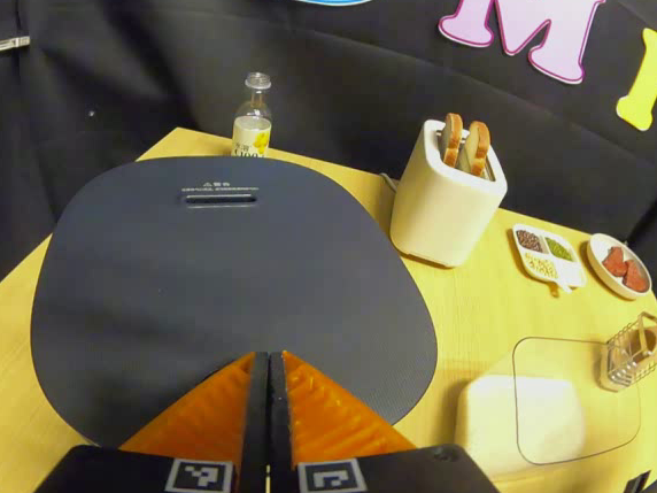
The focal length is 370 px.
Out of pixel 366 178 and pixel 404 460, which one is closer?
pixel 404 460

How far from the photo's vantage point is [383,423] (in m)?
0.10

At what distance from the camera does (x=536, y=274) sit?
551mm

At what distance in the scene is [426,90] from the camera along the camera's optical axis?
0.63 m

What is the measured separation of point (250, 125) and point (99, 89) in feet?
1.36

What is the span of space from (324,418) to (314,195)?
17.6 centimetres

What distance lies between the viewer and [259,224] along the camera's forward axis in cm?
21.6

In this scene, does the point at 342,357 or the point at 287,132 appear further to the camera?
the point at 287,132

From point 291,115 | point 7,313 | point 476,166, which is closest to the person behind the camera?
point 7,313

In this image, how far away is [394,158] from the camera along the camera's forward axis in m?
0.73

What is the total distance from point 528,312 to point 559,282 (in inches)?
4.35

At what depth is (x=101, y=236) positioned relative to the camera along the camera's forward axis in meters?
0.18

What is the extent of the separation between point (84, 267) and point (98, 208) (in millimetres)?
49

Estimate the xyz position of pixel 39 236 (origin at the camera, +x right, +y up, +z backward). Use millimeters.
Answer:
(-770, 6, -767)

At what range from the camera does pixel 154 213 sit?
20.0 centimetres

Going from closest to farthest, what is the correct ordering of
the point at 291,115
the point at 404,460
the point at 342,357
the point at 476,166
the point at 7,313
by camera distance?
the point at 404,460
the point at 342,357
the point at 7,313
the point at 476,166
the point at 291,115

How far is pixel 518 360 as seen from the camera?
342 mm

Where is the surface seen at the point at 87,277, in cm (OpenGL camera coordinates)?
(-12.3, -2.2, -16.0)

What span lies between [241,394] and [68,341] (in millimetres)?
93

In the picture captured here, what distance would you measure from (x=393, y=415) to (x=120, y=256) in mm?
165

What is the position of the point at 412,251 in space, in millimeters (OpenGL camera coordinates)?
(123, -10, -524)

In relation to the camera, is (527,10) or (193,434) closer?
(193,434)

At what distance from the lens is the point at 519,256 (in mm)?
604
